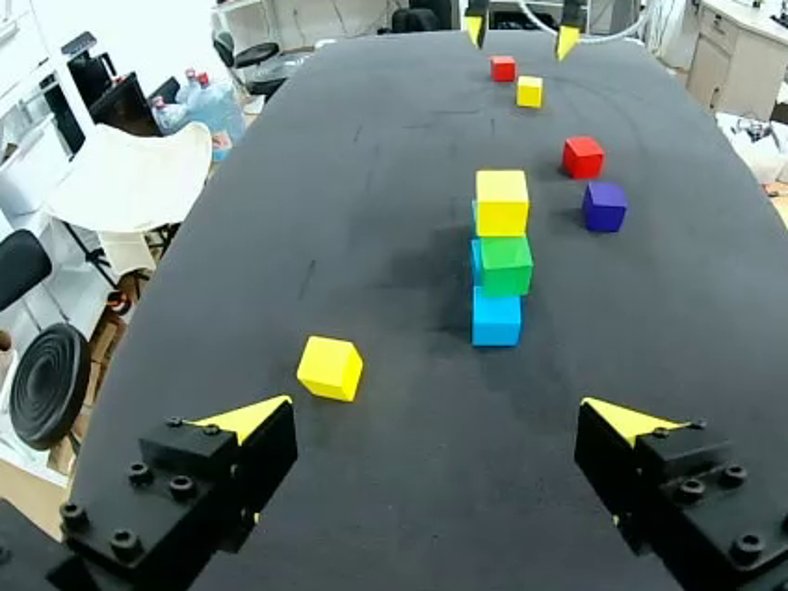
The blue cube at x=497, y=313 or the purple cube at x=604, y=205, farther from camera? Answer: The purple cube.
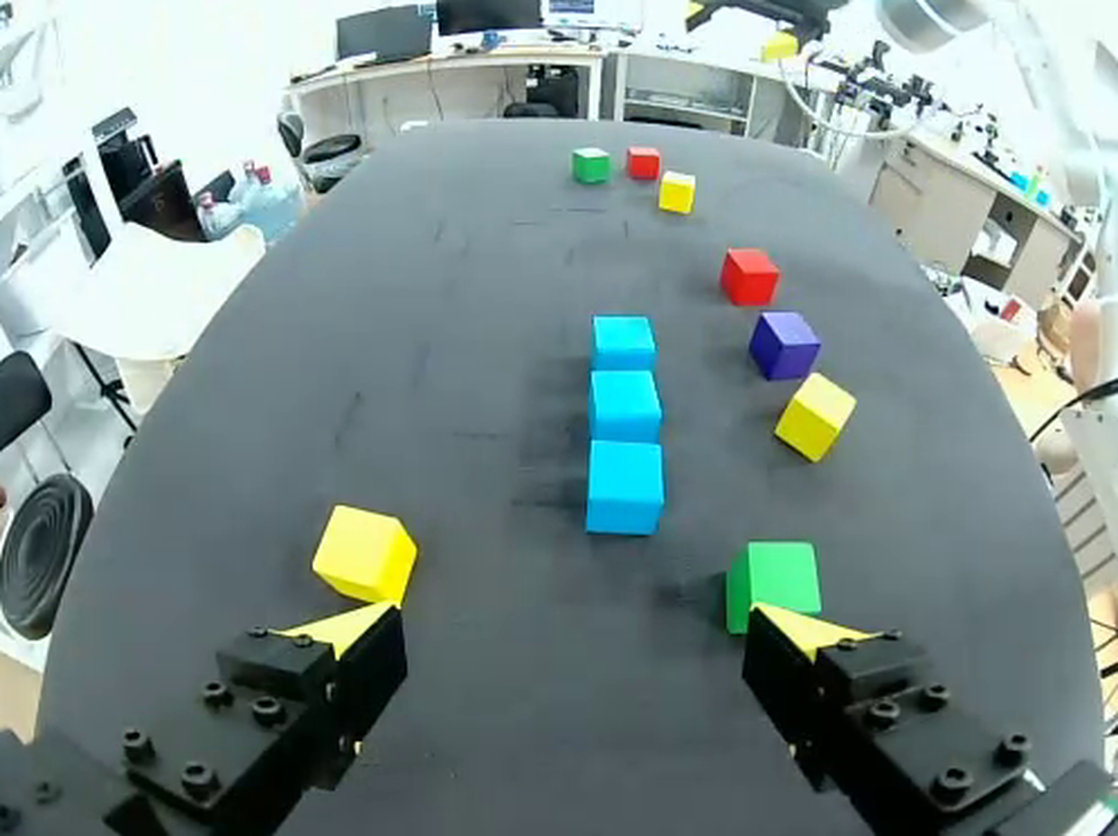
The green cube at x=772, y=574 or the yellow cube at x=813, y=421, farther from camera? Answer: The yellow cube.
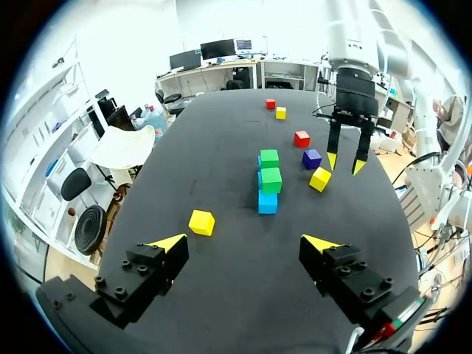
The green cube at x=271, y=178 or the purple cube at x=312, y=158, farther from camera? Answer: The purple cube.
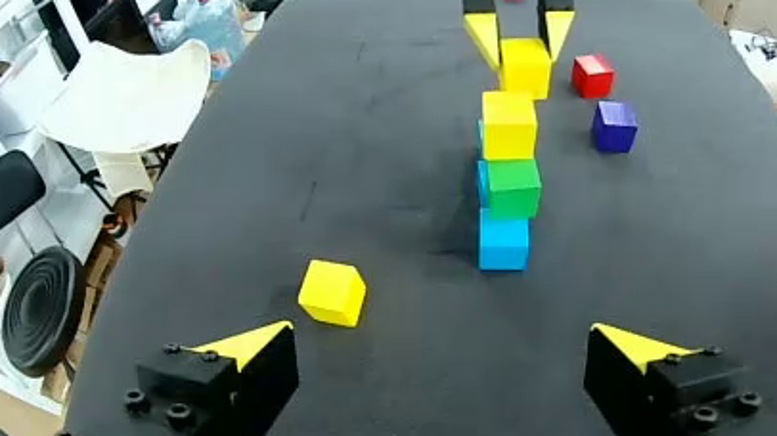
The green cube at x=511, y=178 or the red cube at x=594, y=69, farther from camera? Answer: The red cube.
